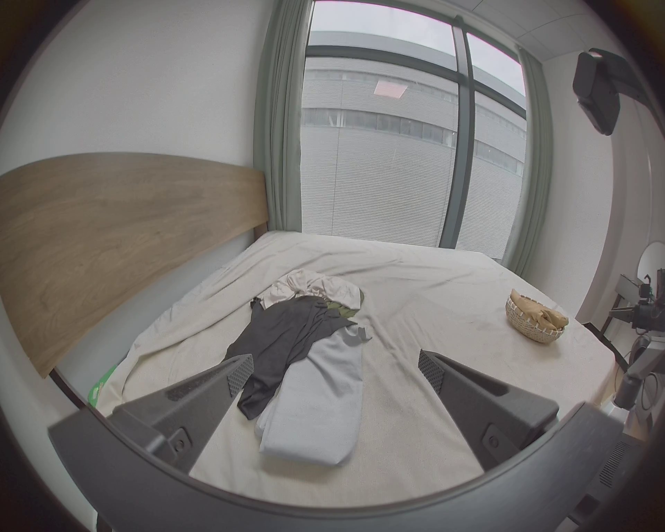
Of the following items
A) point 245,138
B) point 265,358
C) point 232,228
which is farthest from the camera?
point 245,138

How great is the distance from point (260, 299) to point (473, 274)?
1.133 meters

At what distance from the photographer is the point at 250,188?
3.453ft

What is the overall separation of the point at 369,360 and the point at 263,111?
1628 mm

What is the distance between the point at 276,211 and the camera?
1.347 m

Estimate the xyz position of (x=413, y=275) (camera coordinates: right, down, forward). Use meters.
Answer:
(0.399, 0.044, 0.835)

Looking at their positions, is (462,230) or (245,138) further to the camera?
(462,230)

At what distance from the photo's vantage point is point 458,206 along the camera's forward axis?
4.304ft

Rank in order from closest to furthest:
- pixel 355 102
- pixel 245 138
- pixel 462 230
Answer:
pixel 245 138 < pixel 355 102 < pixel 462 230

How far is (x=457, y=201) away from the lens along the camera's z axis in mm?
1322

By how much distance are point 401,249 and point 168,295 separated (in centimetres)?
132.2

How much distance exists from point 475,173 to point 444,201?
0.381m

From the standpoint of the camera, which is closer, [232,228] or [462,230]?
[232,228]

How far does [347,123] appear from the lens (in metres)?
1.205

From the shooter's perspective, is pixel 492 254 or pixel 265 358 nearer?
pixel 265 358

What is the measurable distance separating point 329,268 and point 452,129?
1.664 meters

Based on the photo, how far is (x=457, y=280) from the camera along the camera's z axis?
82.4 centimetres

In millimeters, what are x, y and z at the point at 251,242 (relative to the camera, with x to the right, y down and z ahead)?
(-592, -176, 1246)

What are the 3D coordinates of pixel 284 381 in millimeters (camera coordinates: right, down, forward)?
(-88, 216, 294)

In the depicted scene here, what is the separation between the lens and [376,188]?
4.588ft

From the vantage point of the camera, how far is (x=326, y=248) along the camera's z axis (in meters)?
1.097

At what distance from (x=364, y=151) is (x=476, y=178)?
3.365ft

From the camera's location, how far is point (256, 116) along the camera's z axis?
1.041 meters
